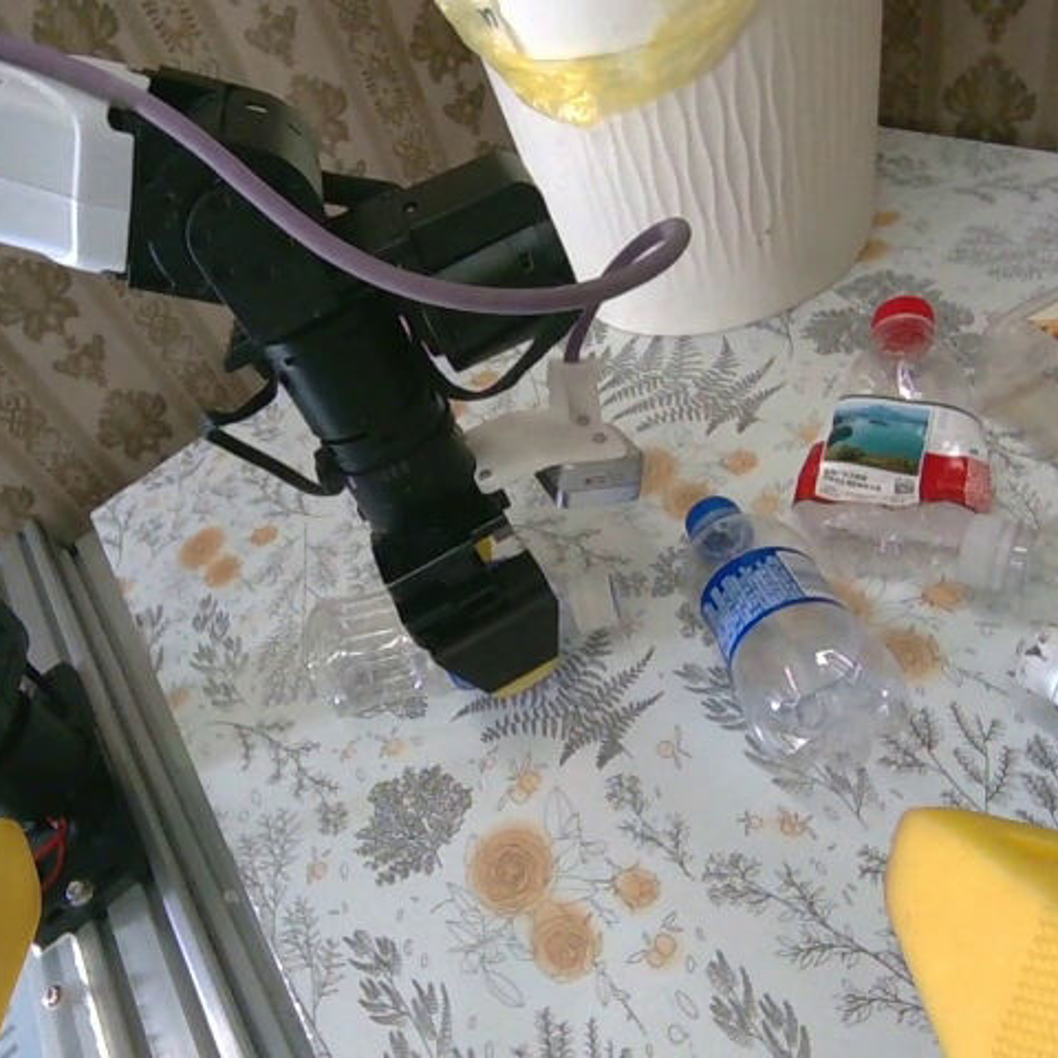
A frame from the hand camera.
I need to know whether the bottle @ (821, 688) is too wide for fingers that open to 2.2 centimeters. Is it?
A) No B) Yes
B
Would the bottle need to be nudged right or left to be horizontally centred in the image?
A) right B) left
B
